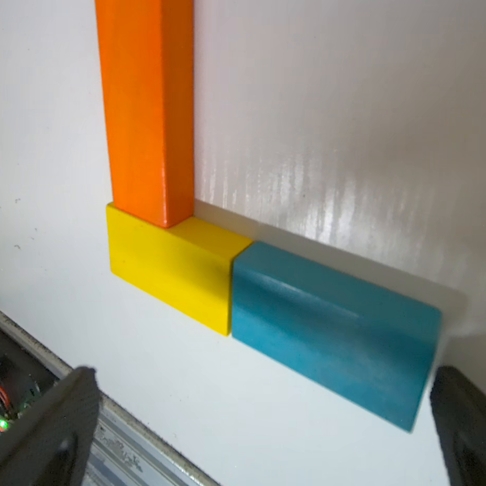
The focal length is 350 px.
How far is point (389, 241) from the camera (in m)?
0.099
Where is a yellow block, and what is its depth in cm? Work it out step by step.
Pixel: (170, 274)
Edges: (157, 298), (189, 217)
Apparent size = sqrt((189 - 157)**2 + (298 - 217)**2) = 87 px
Actual size ~ 3.2 cm
Distance from the camera = focal length * actual size / apparent size = 350 * 3.2 / 87 = 12.9 cm
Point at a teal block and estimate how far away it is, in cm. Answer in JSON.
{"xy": [333, 334], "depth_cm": 10.0}
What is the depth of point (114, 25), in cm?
10.9
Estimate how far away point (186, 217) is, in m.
0.131
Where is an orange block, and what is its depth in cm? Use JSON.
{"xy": [143, 62], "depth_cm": 10.7}
